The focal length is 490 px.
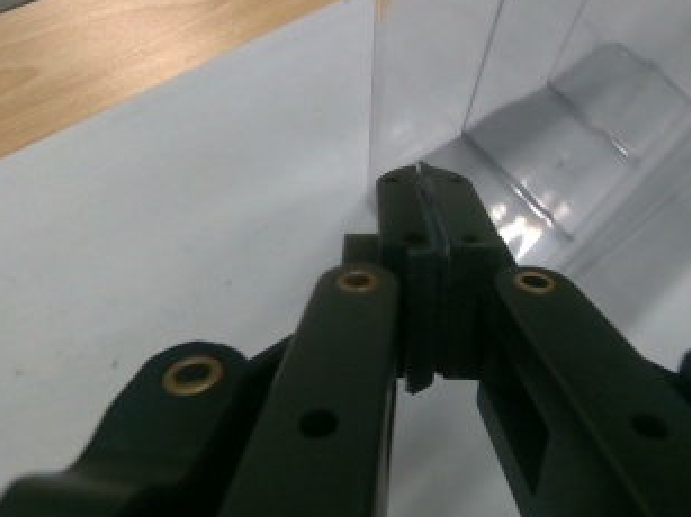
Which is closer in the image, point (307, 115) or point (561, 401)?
point (561, 401)

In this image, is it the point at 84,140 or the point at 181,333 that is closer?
the point at 181,333

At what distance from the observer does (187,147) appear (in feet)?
0.531

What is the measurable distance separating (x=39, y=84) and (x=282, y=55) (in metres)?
0.097

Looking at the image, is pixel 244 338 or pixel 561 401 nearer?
pixel 561 401

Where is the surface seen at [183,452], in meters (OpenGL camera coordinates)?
(-0.017, -0.021, -0.054)

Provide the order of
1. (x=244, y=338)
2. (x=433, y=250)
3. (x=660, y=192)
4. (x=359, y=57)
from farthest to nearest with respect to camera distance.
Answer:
(x=359, y=57) > (x=660, y=192) > (x=244, y=338) > (x=433, y=250)

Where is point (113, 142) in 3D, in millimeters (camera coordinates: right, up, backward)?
(-74, 37, -163)

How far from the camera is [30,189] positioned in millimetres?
155

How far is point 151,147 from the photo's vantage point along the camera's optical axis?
162 millimetres

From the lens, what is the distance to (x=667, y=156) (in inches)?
6.23

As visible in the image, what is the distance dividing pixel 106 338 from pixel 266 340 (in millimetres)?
41

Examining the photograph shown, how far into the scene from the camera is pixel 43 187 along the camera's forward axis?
15.5 cm

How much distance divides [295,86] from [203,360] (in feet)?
0.426

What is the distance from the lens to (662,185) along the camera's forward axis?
0.153 m

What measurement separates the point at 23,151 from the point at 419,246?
0.139 m

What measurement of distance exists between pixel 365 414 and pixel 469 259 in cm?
4.0

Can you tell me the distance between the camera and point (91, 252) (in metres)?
0.144

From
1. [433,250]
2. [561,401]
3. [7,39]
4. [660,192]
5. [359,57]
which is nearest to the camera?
[561,401]

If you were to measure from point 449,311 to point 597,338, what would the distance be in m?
0.028

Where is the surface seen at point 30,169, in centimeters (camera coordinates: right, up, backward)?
(-9.7, 2.7, -15.8)

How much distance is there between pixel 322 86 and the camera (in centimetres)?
17.5

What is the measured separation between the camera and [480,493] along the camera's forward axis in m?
0.113
